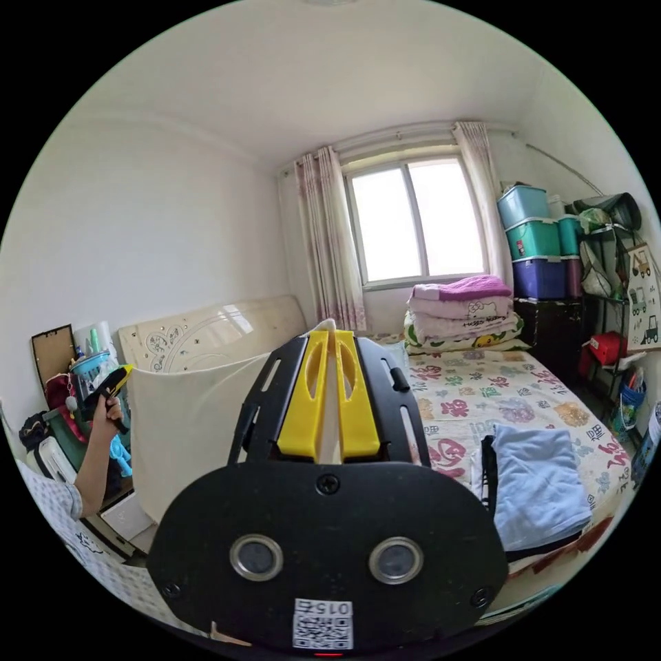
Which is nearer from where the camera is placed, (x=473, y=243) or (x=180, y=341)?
(x=180, y=341)

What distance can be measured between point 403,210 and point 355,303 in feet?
6.684

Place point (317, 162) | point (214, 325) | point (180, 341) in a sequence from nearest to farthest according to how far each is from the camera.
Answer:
point (180, 341)
point (214, 325)
point (317, 162)

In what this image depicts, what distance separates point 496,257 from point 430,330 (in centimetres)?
210.2

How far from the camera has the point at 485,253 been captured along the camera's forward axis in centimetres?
264.8

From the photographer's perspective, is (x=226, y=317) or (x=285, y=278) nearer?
(x=226, y=317)

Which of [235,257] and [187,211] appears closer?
[187,211]

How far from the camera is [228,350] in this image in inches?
93.57

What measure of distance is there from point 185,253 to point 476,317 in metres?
3.639

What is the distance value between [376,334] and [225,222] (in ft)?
10.565

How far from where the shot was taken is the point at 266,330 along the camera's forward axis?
10.154ft

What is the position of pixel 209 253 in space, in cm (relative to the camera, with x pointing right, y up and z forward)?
(-168.0, 118.5, 229.7)

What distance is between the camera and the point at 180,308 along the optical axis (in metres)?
1.926

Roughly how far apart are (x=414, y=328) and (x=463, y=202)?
2821mm

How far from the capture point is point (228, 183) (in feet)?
7.924

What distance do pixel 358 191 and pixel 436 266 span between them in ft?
7.081

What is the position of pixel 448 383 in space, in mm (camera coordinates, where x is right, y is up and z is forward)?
(1078, -419, 1516)

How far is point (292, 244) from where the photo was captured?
12.128 ft

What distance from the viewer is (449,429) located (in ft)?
3.366

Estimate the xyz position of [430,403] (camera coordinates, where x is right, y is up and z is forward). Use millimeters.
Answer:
(796, -519, 1336)

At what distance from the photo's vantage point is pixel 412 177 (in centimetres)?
277.5

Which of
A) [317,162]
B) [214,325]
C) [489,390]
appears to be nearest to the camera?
[489,390]

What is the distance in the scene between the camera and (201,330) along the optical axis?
2093 mm
